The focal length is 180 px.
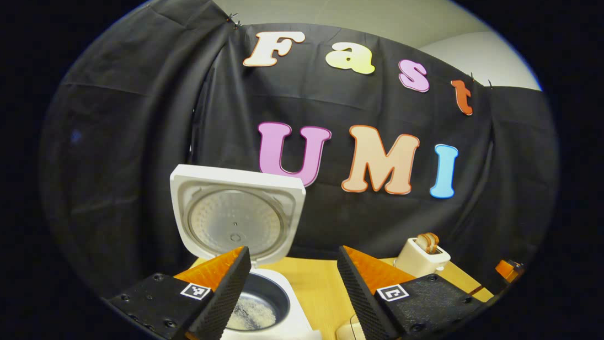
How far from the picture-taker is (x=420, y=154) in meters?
0.65

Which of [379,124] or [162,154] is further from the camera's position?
[379,124]

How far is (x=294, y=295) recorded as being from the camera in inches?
10.52

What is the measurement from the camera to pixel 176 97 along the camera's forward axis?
1.696 feet

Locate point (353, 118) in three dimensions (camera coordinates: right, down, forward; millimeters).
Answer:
(207, -233, 663)

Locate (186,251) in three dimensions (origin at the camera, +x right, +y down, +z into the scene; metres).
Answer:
(-0.543, 0.436, 0.616)

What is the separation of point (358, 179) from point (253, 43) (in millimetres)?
960

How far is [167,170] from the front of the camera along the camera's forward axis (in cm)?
54.1

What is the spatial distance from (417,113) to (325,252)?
2.739 feet

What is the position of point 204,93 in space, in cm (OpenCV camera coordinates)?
(-44.4, -40.6, 65.3)

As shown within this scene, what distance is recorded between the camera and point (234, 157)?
2.304 feet

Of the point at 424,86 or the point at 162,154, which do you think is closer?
the point at 162,154

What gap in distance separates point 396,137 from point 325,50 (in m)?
0.57

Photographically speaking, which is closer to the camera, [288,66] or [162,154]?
[162,154]

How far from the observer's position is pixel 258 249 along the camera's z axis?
0.32 metres

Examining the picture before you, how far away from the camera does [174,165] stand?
571 millimetres

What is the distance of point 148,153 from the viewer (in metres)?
0.44

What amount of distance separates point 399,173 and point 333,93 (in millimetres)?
466

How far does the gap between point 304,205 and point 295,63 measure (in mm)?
732

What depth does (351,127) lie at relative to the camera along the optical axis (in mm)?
660

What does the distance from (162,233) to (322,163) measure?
0.74 metres
